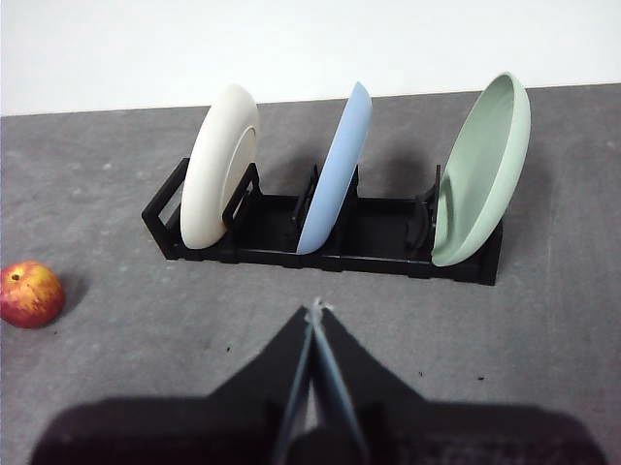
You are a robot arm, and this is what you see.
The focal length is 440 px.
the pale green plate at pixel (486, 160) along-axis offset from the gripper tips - 33.6 centimeters.
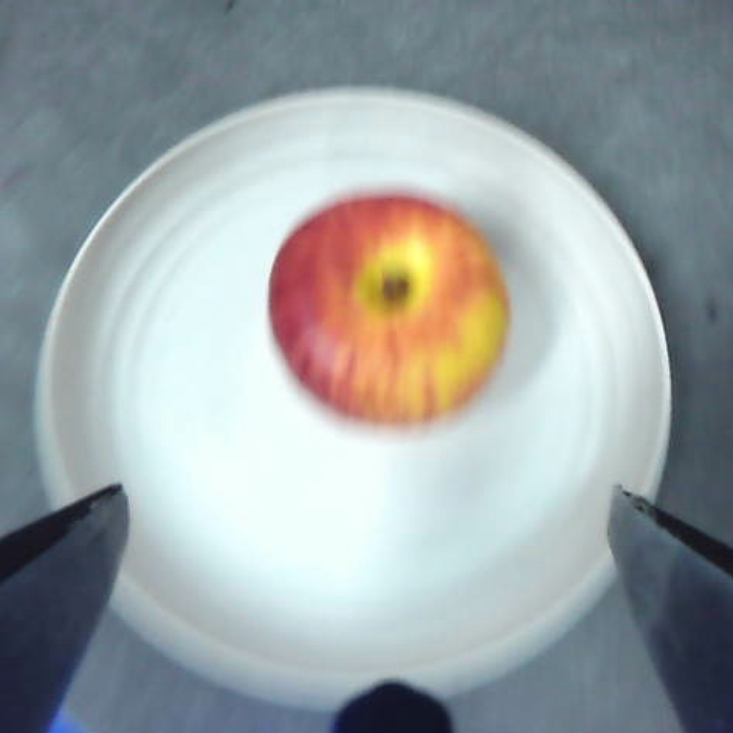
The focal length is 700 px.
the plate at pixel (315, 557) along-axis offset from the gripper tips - 8.2 centimeters.
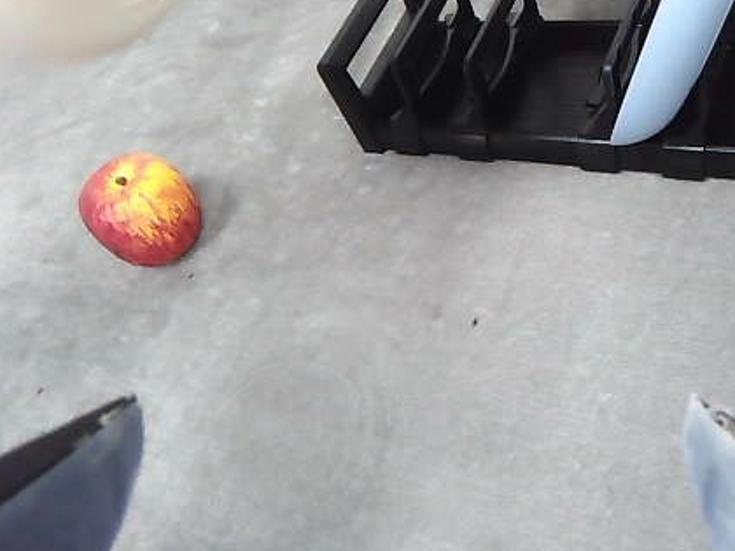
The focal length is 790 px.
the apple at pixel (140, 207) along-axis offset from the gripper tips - 37.3 centimeters.
